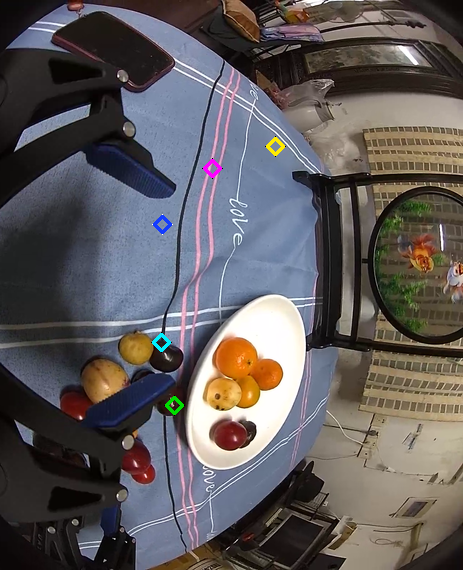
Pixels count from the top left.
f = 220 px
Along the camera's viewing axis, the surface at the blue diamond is 18.5 cm out.
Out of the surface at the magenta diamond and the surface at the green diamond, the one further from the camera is the surface at the magenta diamond.
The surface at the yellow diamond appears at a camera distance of 31.2 cm.
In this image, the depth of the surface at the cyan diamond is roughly 17.8 cm.
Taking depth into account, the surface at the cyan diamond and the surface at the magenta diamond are 19.0 cm apart.
